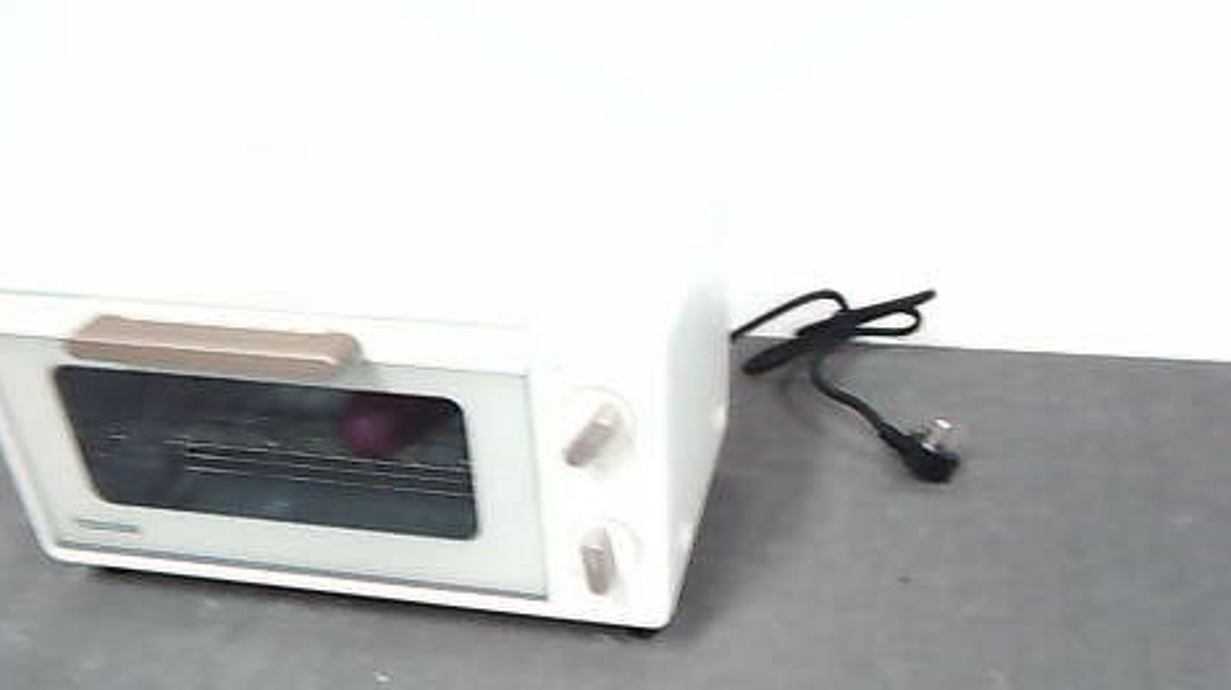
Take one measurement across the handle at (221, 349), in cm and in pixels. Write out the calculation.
Physical span ≈ 13.4 cm
Edge pixels: (69, 338), (354, 359)
Span in the image = √((354 − 69)² + (359 − 338)²) = 286 px
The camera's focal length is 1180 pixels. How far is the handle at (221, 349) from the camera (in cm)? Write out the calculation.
Distance from the camera = focal length × physical span ÷ span in the image = 1180 × 13.4 ÷ 286 = 55.3 cm
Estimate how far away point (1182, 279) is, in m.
0.824
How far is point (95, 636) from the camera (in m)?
0.654
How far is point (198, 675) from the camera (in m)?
0.627
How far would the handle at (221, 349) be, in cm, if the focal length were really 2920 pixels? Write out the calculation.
Distance from the camera = focal length × physical span ÷ span in the image = 2920 × 13.4 ÷ 286 = 136.8 cm
